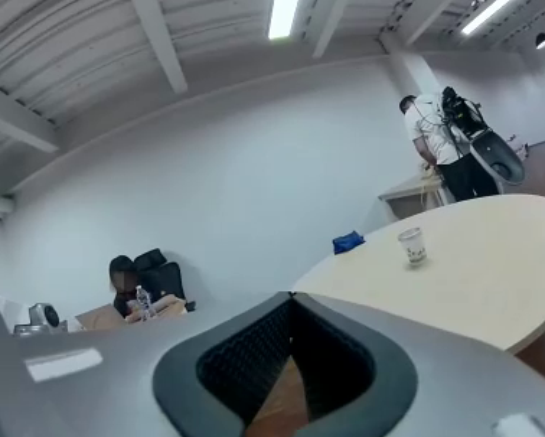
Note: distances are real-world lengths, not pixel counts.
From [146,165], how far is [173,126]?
47.3 centimetres

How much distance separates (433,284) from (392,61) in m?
3.139

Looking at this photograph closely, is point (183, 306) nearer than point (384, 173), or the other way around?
point (183, 306)

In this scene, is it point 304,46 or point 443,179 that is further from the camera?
point 304,46

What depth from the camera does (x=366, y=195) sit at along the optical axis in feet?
7.249

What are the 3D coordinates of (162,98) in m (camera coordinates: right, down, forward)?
(-1.151, -1.181, 1.926)

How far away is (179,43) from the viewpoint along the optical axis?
1.572 m

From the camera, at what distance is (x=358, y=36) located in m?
2.154

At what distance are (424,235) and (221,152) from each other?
74.37 inches

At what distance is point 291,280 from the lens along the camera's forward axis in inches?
84.19

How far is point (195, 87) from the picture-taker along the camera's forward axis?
1.953 metres

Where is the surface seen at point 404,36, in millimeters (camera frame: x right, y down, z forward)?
(1711, -2402, 1987)

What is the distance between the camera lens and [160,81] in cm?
191.3

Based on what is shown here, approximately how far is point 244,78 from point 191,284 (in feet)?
7.030

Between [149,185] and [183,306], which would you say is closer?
[183,306]

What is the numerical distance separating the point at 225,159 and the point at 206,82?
83.9 cm

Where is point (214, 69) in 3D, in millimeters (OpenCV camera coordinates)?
(-650, -1535, 1967)

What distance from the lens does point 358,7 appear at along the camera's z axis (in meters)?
1.642

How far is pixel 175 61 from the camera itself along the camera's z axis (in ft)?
4.922

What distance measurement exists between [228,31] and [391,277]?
232.9 cm

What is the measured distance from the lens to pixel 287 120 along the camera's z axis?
6.984 ft
